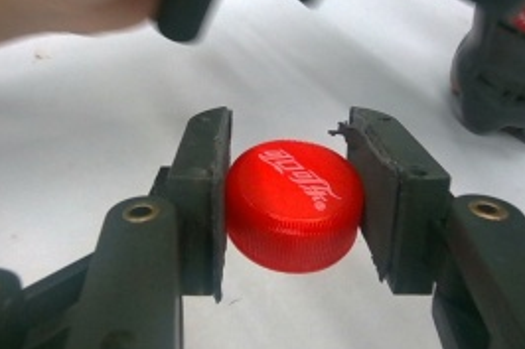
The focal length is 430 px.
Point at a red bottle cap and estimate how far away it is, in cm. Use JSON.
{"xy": [293, 202], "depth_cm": 8.4}
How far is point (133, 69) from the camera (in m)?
0.26
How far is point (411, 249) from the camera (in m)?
0.08
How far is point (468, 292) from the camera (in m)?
0.07
